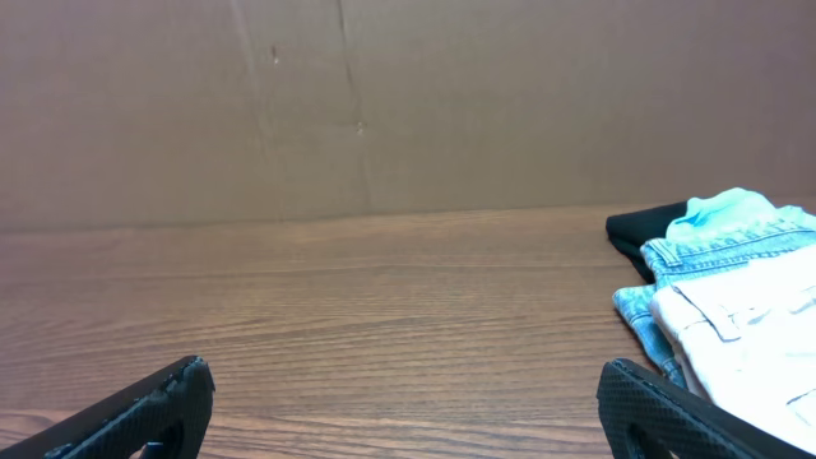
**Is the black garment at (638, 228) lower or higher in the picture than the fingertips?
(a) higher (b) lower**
(a) higher

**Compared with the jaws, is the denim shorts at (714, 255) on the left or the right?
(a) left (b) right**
(b) right

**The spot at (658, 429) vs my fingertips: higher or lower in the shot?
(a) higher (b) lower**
(b) lower

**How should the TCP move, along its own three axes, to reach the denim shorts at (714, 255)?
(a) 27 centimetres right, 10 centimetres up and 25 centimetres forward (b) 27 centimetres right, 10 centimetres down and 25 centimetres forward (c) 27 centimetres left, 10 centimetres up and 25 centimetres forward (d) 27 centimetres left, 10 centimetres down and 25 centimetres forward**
(b) 27 centimetres right, 10 centimetres down and 25 centimetres forward

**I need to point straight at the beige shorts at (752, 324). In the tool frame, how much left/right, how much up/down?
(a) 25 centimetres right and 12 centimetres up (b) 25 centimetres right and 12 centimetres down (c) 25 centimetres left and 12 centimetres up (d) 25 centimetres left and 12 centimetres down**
(b) 25 centimetres right and 12 centimetres down

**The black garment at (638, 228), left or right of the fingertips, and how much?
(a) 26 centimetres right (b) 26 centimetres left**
(a) 26 centimetres right

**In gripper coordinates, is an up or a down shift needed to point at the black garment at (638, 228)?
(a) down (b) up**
(a) down

